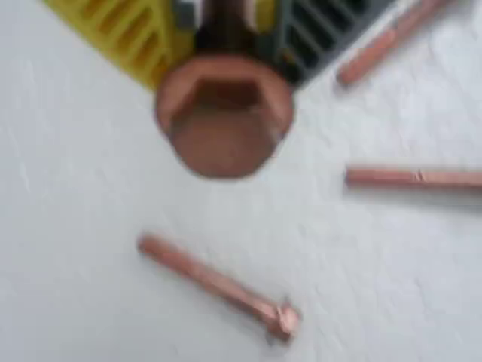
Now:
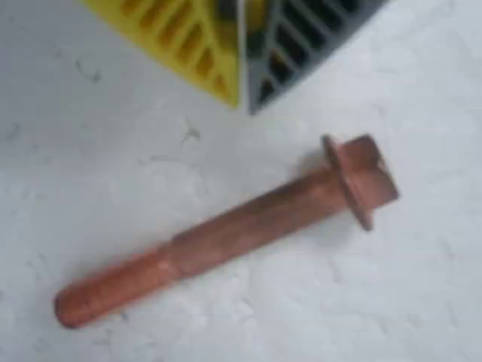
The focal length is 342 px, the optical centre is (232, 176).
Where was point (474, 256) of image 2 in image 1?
[300, 300]
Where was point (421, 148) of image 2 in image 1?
[266, 248]
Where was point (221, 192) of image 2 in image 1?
[165, 298]
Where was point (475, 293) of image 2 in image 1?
[302, 318]
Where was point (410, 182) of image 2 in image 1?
[264, 268]
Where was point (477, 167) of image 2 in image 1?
[296, 252]
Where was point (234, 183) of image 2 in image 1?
[171, 291]
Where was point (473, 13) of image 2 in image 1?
[285, 158]
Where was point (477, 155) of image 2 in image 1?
[296, 245]
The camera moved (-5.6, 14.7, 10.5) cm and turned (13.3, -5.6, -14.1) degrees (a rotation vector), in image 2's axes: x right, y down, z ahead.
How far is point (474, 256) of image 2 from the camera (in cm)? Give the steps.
In image 1: (300, 300)
Lens distortion: small
With the camera's turn undone = (300, 300) rotated by (-13.3, 5.6, 14.1) degrees = (298, 424)
Disparity in x = 298 - 474 = -176 px
Pixels from centre = 298 - 232 = 66 px
Depth = (focal length × move right - pixels from centre × move ahead) / disparity = (342 × (-5.6) - 66 × 10.5) / (-176) = (-1915.2 - 693) / (-176) = -2608.2 / (-176) = 14.8 cm
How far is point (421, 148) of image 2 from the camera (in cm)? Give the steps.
In image 1: (266, 248)
Lens distortion: small
With the camera's turn undone = (266, 248) rotated by (-13.3, 5.6, 14.1) degrees = (273, 349)
Disparity in y = 349 - 148 = 201 px
Pixels from centre = 349 - 176 = 173 px
Depth = (focal length × move down - pixels from centre × move ahead) / disparity = (342 × 14.7 - 173 × 10.5) / 201 = (5027.4 - 1816.5) / 201 = 3210.9 / 201 = 16.0 cm
